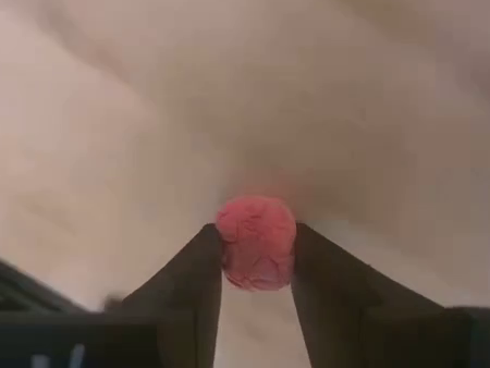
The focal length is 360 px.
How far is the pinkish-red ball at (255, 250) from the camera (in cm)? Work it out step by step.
Real span ≈ 2.5 cm
Opposite edges: (255, 196), (255, 290)
Span in pixels = 290 - 196 = 94 px
Distance from the camera = focal length * real span / span in pixels = 360 * 2.5 / 94 = 9.6 cm
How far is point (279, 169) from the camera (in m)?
0.103
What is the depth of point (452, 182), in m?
0.095
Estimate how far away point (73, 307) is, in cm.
15.1
